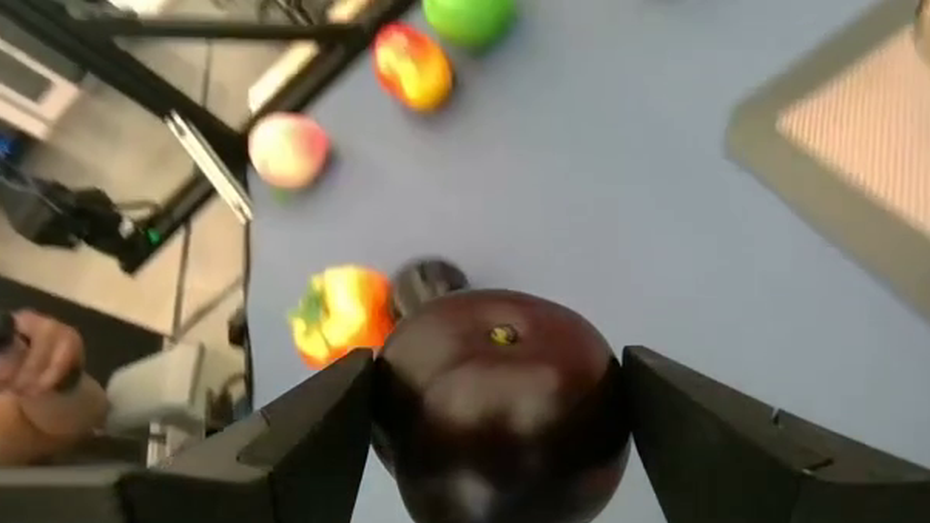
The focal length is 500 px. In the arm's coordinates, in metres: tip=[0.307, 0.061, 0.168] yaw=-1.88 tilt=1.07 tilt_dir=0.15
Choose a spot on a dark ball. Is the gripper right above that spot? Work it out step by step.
Dark ball: pixel (502, 404)
Going straight down, the gripper lands at: (496, 364)
Offset right in the image ≈ 0.008 m
Offset up in the image ≈ -0.013 m
Image right, in the arm's axes = (cos(yaw), sin(yaw)) = (cos(-1.88), sin(-1.88)) = (-0.304, -0.953)
Image up, in the arm's axes = (-sin(yaw), cos(yaw)) = (0.953, -0.304)
Move = offset right × image right + offset up × image up = 0.008 × (-0.304, -0.953) + (-0.013) × (0.953, -0.304) = (-0.015, -0.004) m
Goal = tip + move = (0.307, 0.061) + (-0.015, -0.004) = (0.292, 0.057) m
Distance to move = √((-0.015)² + (-0.004)²) = 0.016 m
Lined up (within 0.02 m)? 0.016 < 0.02, so yes
